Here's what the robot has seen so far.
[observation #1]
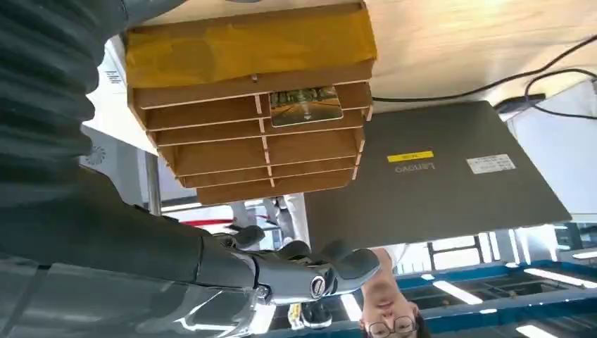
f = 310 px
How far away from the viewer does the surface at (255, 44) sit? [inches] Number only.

9.8

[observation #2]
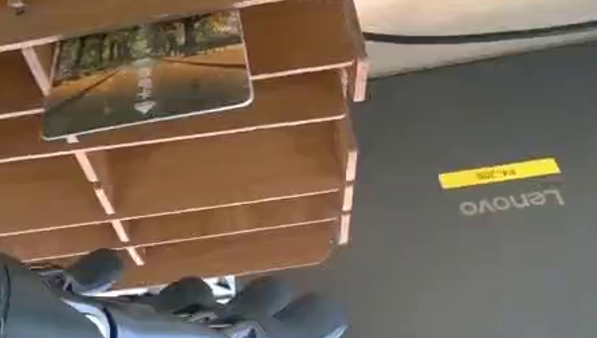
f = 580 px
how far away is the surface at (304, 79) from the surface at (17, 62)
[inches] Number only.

4.1

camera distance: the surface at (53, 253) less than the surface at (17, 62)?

No.

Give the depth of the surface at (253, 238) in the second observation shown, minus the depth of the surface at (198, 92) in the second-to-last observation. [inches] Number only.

1.9

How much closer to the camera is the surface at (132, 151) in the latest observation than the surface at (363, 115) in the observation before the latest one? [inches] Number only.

1.9

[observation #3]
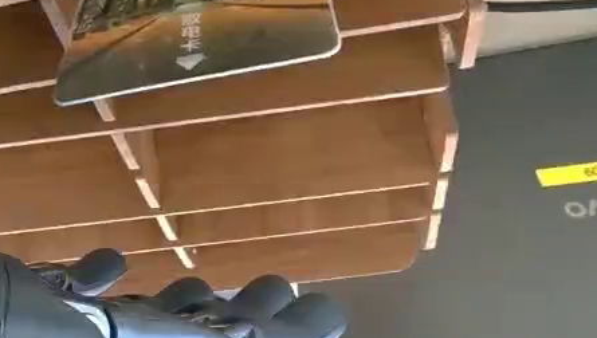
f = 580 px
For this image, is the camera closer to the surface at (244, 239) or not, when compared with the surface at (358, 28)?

No.

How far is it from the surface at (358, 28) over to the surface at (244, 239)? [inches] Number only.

4.5

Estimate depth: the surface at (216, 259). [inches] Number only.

10.0

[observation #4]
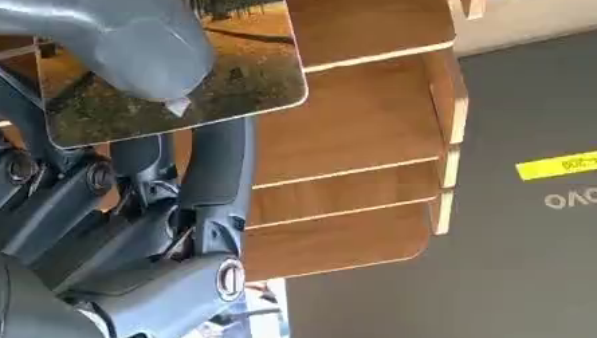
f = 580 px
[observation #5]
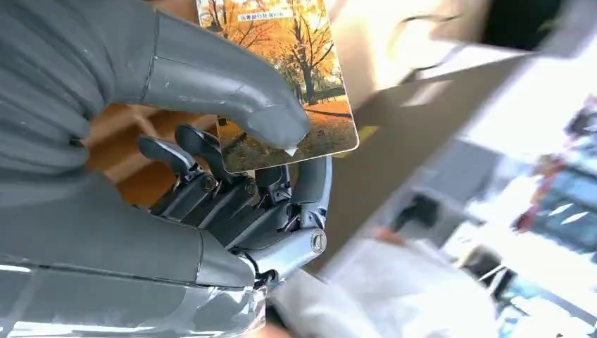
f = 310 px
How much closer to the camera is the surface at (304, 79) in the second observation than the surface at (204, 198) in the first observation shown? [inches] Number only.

6.1

